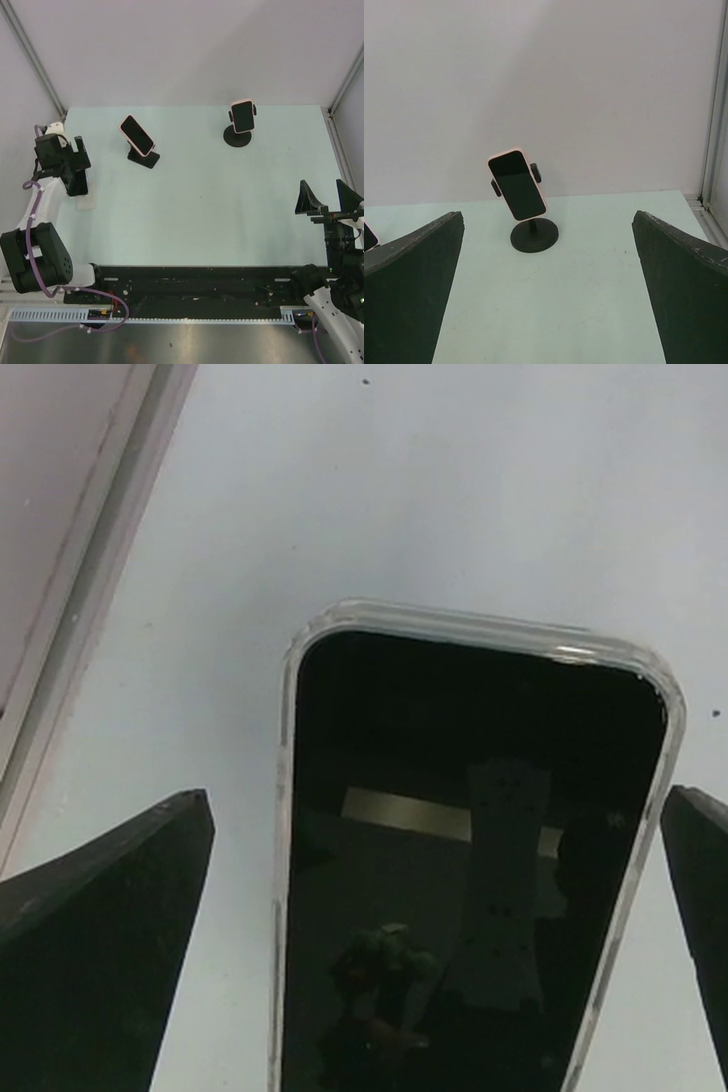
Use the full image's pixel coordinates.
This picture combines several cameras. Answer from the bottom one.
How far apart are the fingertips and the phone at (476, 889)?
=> 1.3in
